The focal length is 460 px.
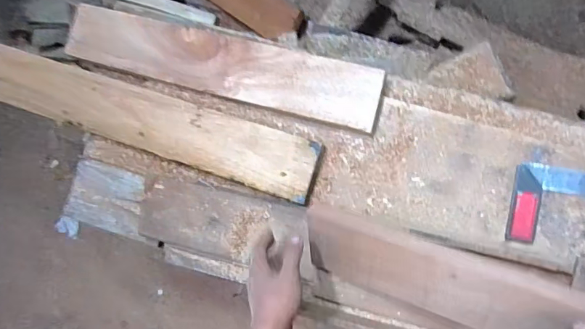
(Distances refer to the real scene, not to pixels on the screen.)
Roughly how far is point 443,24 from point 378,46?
0.825 ft

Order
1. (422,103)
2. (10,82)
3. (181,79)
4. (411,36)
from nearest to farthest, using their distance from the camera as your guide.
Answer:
(422,103) → (181,79) → (10,82) → (411,36)

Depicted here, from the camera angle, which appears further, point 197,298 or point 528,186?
point 197,298

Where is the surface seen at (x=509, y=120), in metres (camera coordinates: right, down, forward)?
(0.354, -0.071, 0.716)

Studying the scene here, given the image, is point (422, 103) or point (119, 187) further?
point (119, 187)

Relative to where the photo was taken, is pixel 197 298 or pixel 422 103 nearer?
pixel 422 103

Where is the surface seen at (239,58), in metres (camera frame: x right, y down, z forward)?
(-0.087, -0.180, 0.824)

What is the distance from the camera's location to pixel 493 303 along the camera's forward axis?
523 millimetres

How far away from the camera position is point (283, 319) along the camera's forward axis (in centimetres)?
53.1

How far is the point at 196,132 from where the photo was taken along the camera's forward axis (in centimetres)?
83.2

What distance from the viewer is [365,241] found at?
60.8 cm

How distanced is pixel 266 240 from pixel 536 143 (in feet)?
1.476

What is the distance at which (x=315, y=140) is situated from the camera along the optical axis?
79.1 centimetres

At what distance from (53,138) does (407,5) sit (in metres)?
1.212

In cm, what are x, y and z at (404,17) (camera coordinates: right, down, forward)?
(28.9, -37.0, 117.4)

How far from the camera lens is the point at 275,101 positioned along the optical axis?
0.793 metres

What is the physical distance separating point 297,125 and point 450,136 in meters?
0.258

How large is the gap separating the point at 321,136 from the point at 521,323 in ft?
1.409

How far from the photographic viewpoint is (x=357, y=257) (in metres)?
0.639

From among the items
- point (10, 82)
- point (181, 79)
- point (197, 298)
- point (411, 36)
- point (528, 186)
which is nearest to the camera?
point (528, 186)

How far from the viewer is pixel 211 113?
83.8cm

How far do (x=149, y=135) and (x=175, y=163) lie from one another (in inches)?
2.55

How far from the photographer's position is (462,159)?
0.716 meters
